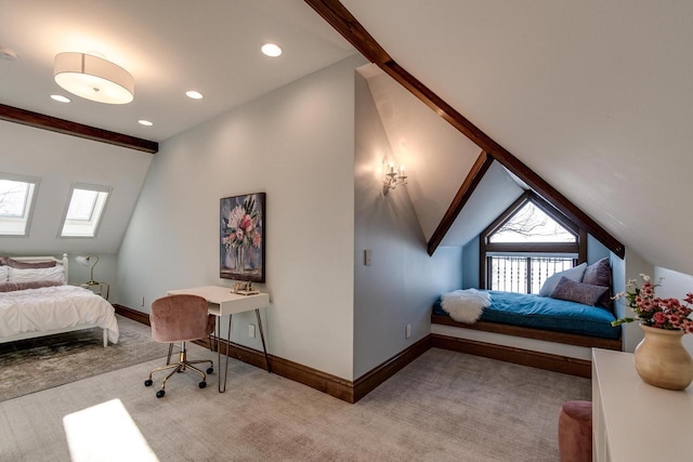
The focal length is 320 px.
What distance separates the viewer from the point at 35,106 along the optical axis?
3754 millimetres

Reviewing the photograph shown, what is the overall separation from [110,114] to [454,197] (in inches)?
169

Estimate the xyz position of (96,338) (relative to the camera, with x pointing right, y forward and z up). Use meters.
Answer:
(-3.40, 4.30, -1.46)

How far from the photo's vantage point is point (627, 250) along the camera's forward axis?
9.63ft

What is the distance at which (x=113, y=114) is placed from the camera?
3.95 m

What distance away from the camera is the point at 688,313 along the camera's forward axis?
124cm

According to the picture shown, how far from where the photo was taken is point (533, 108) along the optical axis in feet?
4.47

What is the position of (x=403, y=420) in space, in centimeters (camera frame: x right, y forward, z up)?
(41, 230, -138)

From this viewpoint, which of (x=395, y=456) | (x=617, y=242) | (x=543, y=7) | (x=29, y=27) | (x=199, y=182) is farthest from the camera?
(x=199, y=182)

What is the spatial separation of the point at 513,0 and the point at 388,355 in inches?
113

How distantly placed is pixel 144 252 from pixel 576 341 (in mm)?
5932

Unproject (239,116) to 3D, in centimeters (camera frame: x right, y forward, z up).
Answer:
(-121, 359, 131)

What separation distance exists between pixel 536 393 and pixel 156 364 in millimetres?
3743

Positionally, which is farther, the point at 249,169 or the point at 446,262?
the point at 446,262

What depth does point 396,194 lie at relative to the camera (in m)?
3.27

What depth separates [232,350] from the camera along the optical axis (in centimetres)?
353

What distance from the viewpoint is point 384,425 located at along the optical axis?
223 cm

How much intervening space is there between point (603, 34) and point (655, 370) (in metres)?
1.36

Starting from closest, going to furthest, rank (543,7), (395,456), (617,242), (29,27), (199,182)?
(543,7) < (395,456) < (29,27) < (617,242) < (199,182)

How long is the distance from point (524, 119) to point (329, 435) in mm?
2236

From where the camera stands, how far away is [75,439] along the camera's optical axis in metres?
2.06

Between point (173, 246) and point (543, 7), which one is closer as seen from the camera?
point (543, 7)

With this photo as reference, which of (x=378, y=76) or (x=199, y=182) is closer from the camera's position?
(x=378, y=76)
